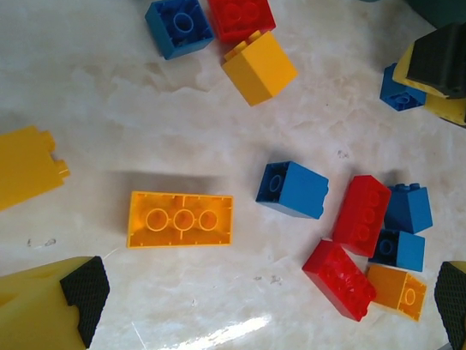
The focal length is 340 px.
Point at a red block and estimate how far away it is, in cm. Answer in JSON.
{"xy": [330, 268], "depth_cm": 26.4}
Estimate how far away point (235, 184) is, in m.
0.248
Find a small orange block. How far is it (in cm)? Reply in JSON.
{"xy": [164, 219], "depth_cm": 19.8}
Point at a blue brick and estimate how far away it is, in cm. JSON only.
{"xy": [292, 189], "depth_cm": 23.6}
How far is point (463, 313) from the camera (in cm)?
8.2
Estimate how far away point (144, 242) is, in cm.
18.9
